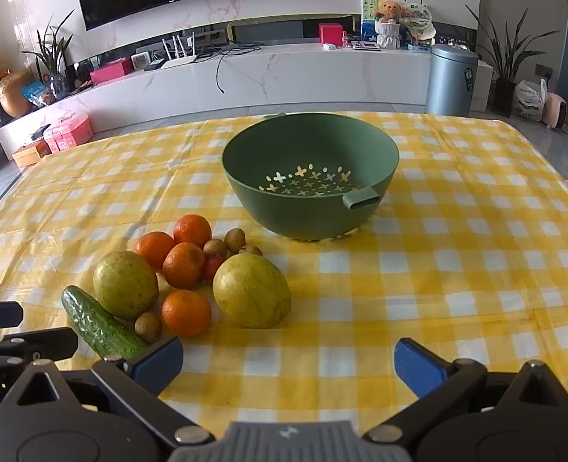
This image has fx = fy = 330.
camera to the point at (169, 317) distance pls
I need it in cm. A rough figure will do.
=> 26 centimeters.
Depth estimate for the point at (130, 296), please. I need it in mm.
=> 270 millimeters.
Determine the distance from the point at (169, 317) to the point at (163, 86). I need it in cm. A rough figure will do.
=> 175 centimeters.
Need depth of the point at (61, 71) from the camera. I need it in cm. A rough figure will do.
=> 169 centimeters.
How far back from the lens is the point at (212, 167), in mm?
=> 496 millimeters.
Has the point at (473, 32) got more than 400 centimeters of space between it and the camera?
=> Nope.
